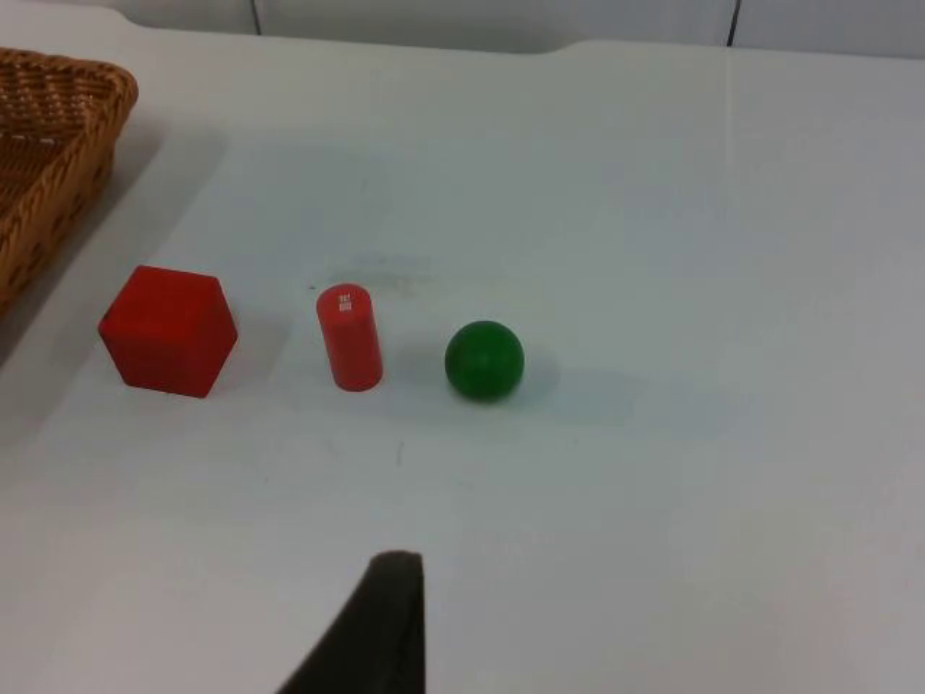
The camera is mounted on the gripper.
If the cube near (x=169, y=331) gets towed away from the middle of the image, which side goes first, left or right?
left
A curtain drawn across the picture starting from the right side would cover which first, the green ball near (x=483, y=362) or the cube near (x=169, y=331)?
the green ball
